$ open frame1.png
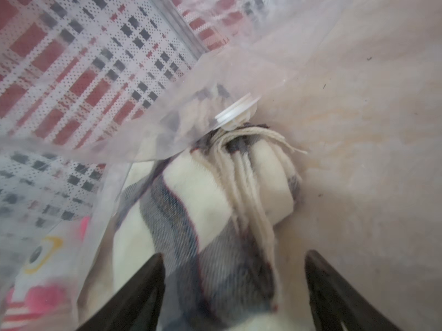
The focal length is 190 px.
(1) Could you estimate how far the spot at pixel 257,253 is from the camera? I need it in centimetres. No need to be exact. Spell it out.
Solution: Eleven centimetres.
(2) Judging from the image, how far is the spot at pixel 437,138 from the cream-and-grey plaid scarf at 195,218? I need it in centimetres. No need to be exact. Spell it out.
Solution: Eighteen centimetres.
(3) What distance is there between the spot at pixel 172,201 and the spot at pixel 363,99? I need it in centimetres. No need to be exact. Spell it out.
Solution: Twenty centimetres.
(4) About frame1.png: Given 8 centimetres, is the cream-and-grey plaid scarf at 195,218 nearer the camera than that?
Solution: No.
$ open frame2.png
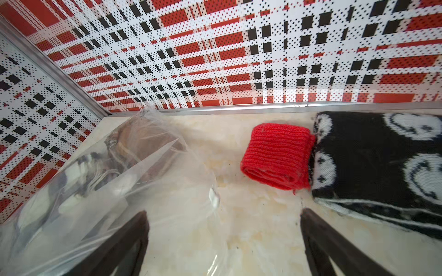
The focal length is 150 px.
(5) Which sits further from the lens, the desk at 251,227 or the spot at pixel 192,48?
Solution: The spot at pixel 192,48.
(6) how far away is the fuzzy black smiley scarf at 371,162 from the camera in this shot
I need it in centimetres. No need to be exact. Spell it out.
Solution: Twenty-three centimetres.
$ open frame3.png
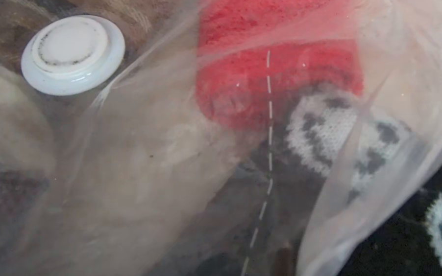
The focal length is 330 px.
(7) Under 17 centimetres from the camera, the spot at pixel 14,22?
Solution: No.
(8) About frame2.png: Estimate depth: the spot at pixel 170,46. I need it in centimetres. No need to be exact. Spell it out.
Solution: Forty-one centimetres.
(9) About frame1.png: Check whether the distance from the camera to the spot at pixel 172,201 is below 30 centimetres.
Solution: Yes.
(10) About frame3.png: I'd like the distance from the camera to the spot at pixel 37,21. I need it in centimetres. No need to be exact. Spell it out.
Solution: Twenty-two centimetres.
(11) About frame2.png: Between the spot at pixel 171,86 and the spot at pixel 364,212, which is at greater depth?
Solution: The spot at pixel 171,86.
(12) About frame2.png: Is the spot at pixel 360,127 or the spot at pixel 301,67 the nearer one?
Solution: The spot at pixel 360,127.
